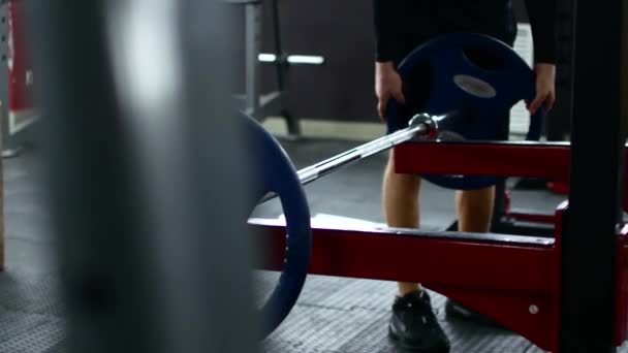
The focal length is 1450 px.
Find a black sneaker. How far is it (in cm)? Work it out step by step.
Location: (468, 314)
Edge pixels: (445, 306), (504, 328)
Apparent size = √((504 − 445)² + (328 − 306)²) = 63 px
True size ≈ 17.8 cm
Depth = focal length × true size / apparent size = 1450 × 17.8 / 63 = 409.7 cm
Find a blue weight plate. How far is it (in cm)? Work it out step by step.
Location: (293, 212)
Edge pixels: (258, 123), (287, 315)
Apparent size = √((287 − 258)² + (315 − 123)²) = 194 px
True size ≈ 38.2 cm
Depth = focal length × true size / apparent size = 1450 × 38.2 / 194 = 285.5 cm
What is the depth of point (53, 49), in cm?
163.0
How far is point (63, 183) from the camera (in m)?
1.63
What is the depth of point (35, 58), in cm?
162.8
